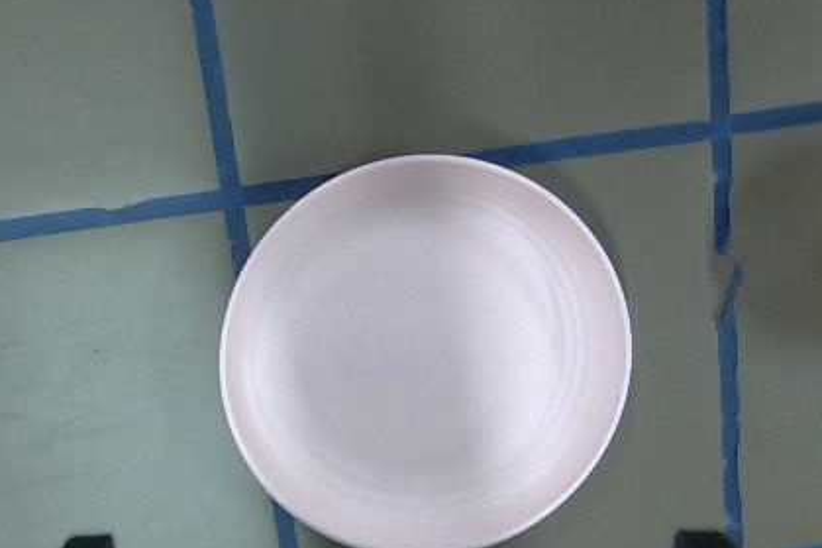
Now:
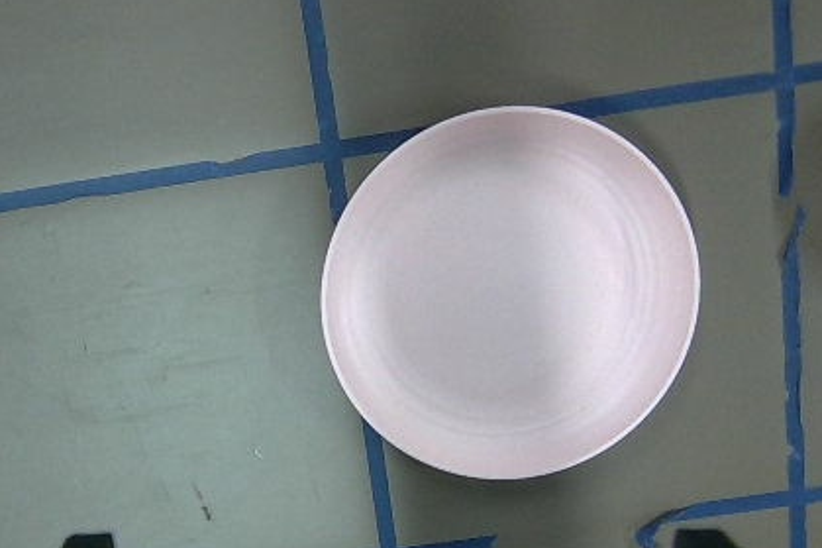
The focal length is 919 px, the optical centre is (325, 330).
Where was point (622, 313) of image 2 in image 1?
[549, 376]
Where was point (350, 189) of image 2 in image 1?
[252, 241]
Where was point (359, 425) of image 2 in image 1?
[266, 498]
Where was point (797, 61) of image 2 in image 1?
[734, 110]
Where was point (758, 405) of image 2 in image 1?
[693, 473]
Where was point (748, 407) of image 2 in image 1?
[682, 475]
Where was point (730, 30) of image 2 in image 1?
[665, 75]
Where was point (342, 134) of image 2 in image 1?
[244, 181]
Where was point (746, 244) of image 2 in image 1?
[681, 303]
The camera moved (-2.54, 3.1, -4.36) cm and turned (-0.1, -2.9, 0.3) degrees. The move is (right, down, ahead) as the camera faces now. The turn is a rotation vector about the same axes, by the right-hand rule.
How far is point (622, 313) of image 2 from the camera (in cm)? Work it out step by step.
Match in image 1: (549, 376)
Lens distortion: small
Corrected for the turn = (549, 376) rotated by (0.1, 2.9, -0.3) degrees = (599, 374)
Shift in y = 374 - 313 = 61 px
Pixels from centre = 374 - 330 = 44 px
Depth = (focal length * move down - pixels from centre * move ahead) / shift = (919 * 3.1 - 44 * (-4.36)) / 61 = (2848.9 - (-191.84)) / 61 = 3040.74 / 61 = 49.8 cm
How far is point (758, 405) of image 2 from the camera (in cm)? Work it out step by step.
Match in image 1: (693, 473)
Lens distortion: small
Corrected for the turn = (693, 473) rotated by (0.1, 2.9, -0.3) degrees = (749, 472)
Shift in y = 472 - 405 = 67 px
Pixels from centre = 472 - 330 = 142 px
Depth = (focal length * move down - pixels from centre * move ahead) / shift = (919 * 3.1 - 142 * (-4.36)) / 67 = (2848.9 - (-619.12)) / 67 = 3468.02 / 67 = 51.8 cm
